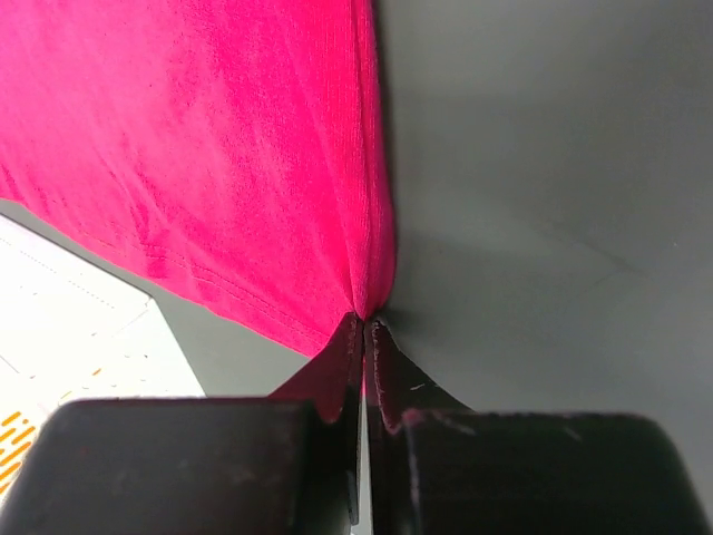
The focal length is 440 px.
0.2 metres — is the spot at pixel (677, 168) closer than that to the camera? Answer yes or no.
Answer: Yes.
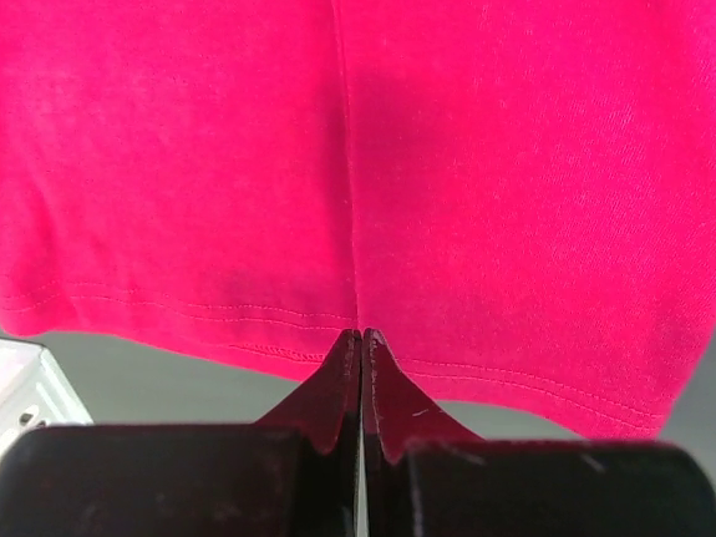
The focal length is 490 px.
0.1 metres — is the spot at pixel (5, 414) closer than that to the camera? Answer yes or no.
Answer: No.
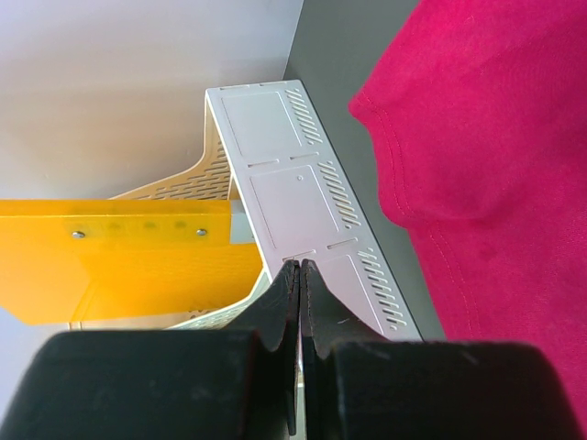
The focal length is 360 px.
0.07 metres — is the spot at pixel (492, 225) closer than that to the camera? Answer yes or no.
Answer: No.
